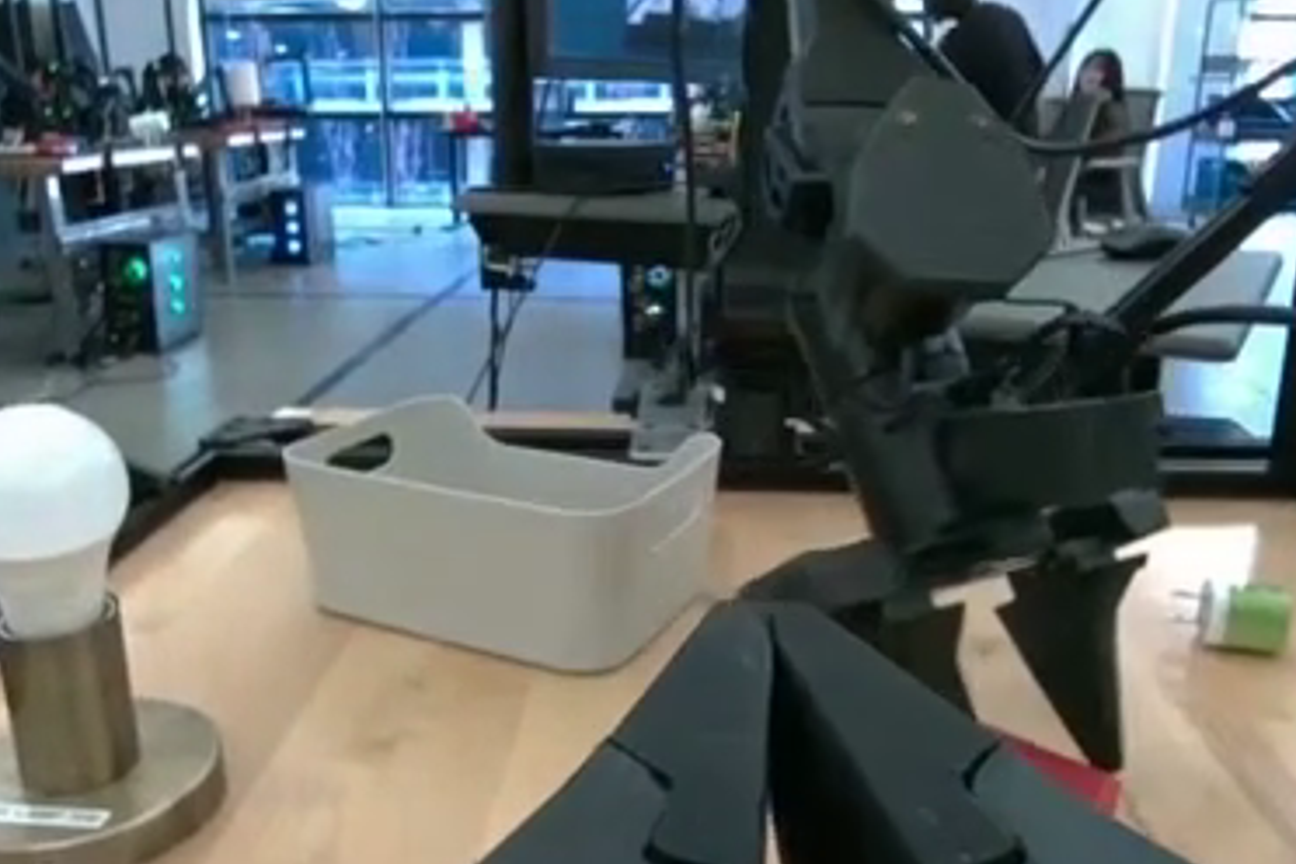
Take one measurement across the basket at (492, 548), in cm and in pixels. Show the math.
Physical size ≈ 20.5 cm
Edge pixels: (297, 503), (703, 564)
Size in the image = √((703 − 297)² + (564 − 503)²) = 411 px
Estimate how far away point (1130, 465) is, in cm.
36.7
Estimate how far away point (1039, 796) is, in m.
0.068
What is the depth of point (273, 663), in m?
0.532
